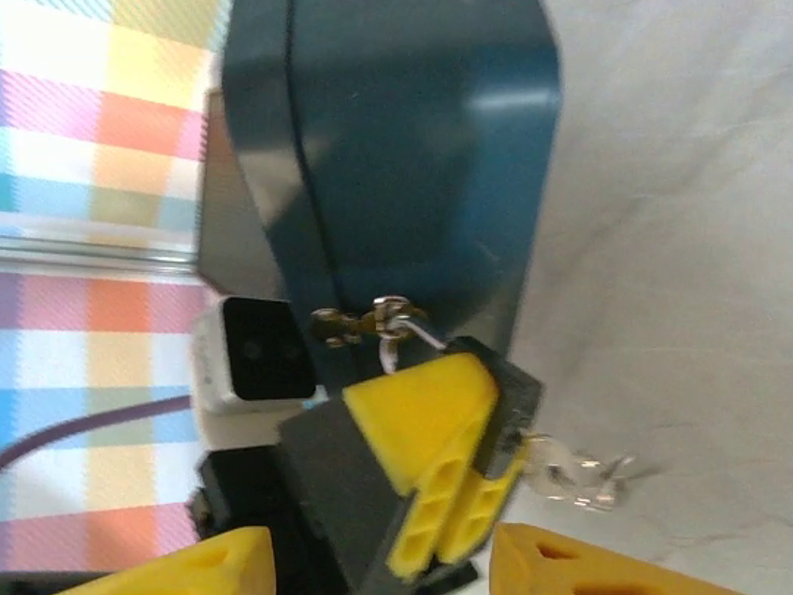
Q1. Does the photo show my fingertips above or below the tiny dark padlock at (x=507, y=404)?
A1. below

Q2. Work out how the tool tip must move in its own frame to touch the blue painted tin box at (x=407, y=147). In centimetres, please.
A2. 0.7 to the right, 5.3 up and 7.3 forward

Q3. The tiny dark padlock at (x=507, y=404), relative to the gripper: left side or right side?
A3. right

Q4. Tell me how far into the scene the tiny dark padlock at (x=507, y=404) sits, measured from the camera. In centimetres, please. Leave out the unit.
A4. 15.3

